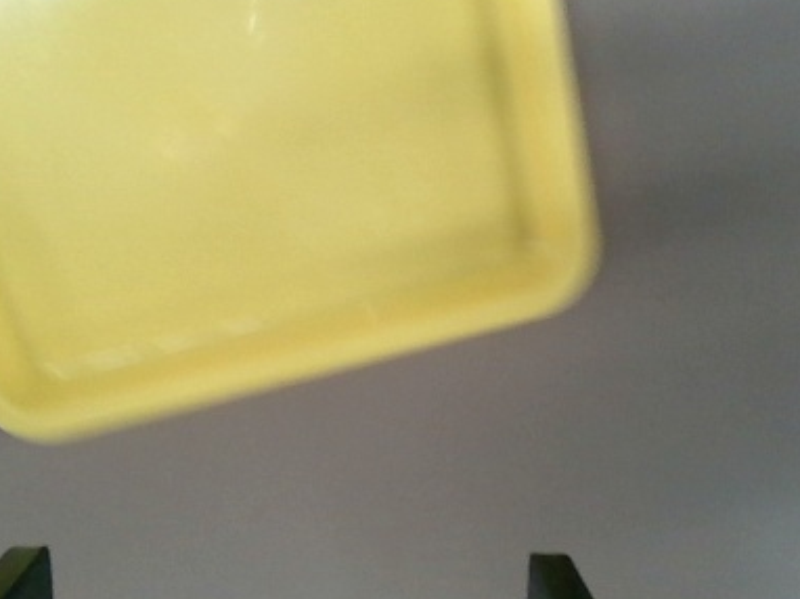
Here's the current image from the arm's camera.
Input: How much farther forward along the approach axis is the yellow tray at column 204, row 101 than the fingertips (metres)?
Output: 0.257 metres
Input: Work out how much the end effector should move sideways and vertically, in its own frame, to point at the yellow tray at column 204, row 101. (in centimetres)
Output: 6.0 centimetres to the left and 11.7 centimetres up
